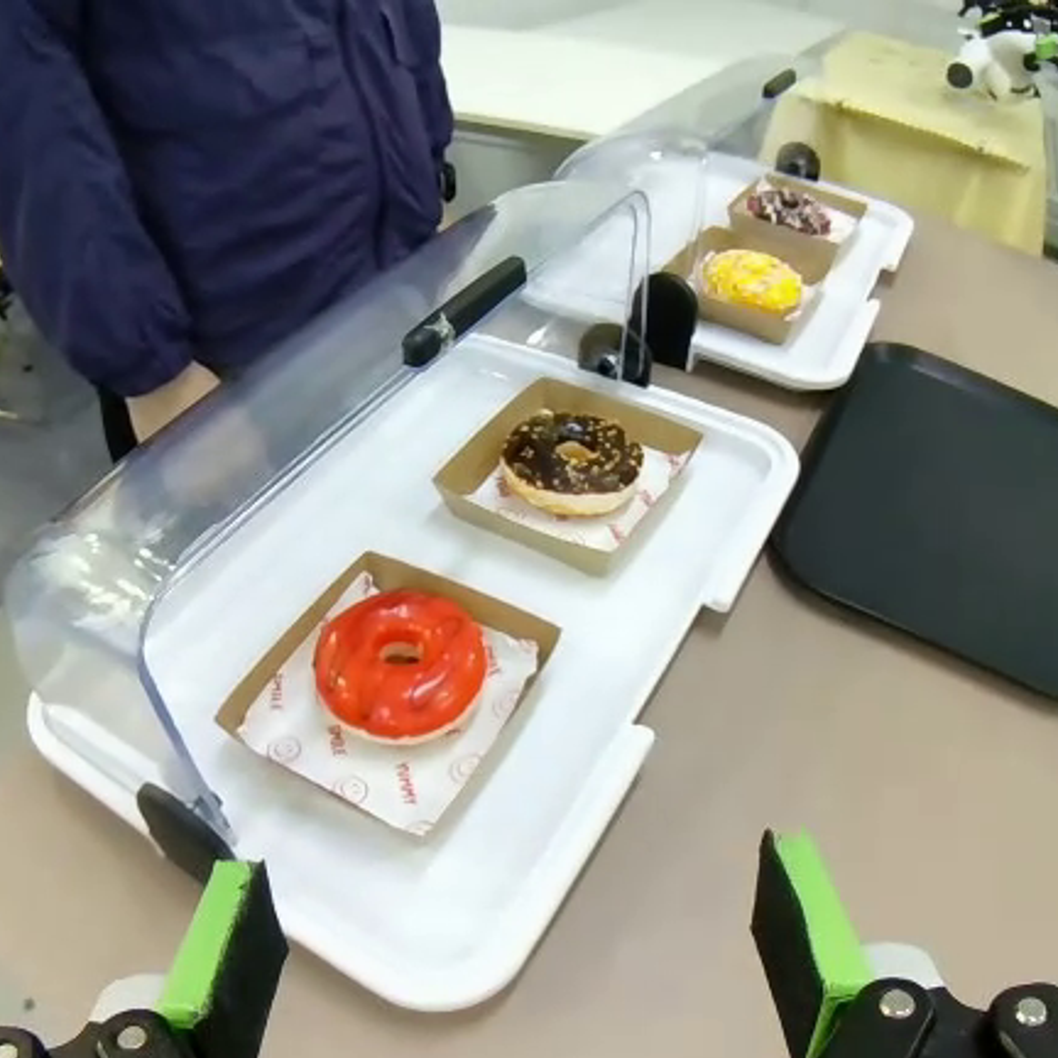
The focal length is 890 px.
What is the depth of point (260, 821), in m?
0.436
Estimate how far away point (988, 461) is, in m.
0.614
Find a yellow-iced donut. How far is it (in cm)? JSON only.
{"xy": [738, 275], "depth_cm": 73.1}
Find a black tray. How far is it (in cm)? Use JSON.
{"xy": [956, 503], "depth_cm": 58.3}
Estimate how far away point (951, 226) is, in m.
0.918
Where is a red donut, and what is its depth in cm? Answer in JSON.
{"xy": [402, 660], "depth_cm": 46.7}
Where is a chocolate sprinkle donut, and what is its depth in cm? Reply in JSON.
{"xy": [554, 451], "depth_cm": 57.7}
